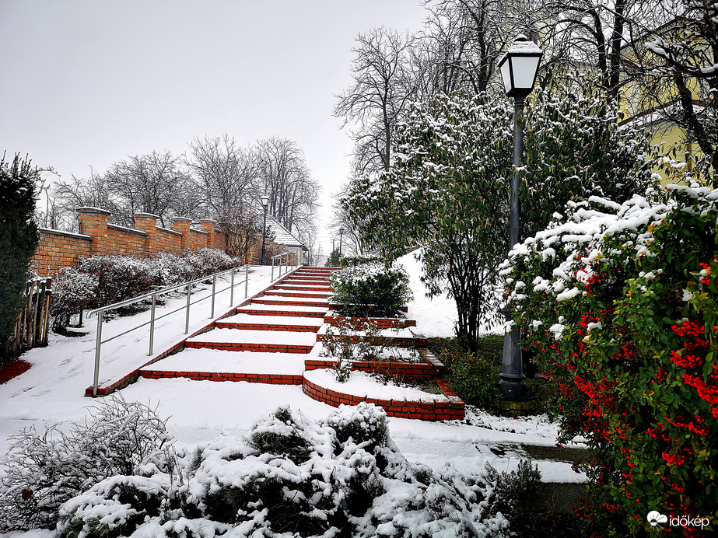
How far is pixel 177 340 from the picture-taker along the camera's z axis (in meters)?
5.89

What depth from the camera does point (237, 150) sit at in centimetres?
3172

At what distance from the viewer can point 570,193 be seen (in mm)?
4219

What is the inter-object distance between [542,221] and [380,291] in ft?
12.3

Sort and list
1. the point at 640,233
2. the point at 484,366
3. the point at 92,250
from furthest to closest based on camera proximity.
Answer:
1. the point at 92,250
2. the point at 484,366
3. the point at 640,233

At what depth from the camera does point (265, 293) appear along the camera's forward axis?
10.1 m

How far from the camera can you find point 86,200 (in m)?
26.5

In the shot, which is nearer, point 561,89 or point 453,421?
point 453,421

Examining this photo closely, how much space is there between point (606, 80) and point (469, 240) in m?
4.85

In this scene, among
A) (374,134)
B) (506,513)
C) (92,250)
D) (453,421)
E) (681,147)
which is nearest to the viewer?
(506,513)

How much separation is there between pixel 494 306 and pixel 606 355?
490cm

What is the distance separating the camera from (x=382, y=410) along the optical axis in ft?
7.64

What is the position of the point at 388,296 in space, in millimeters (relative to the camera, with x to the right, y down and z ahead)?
(652, 609, 7508)

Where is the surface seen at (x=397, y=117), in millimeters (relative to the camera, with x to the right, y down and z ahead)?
(1944, -7601, 17016)

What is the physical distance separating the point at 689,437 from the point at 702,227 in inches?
29.4

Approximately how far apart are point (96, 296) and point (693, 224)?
8.94 meters

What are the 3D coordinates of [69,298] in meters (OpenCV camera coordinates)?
(-5.20, 0.52, 6.12)

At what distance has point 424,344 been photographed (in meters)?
5.91

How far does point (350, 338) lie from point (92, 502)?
3.69 meters

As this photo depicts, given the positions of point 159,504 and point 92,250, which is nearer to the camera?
point 159,504

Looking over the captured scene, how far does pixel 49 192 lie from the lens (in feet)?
78.2

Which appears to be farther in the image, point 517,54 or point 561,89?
point 561,89

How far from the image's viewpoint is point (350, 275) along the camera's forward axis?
7.63m
